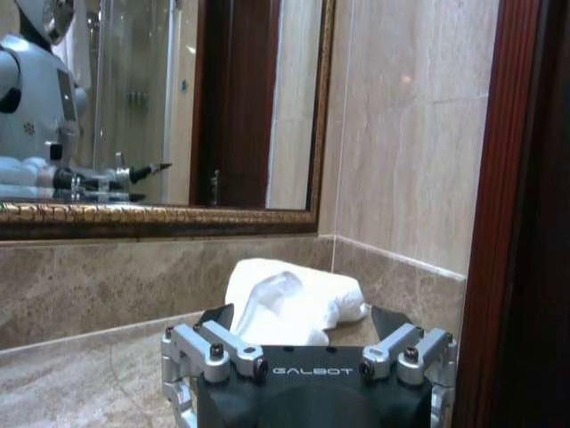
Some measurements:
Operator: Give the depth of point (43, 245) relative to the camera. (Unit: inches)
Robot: 18.3in
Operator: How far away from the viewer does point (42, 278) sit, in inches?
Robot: 18.4in
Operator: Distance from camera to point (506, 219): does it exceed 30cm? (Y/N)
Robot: Y
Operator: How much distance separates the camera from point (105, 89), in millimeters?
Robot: 2065mm
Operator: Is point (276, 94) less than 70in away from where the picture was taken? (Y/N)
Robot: Y
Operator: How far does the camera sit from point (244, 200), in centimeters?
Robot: 133.3cm
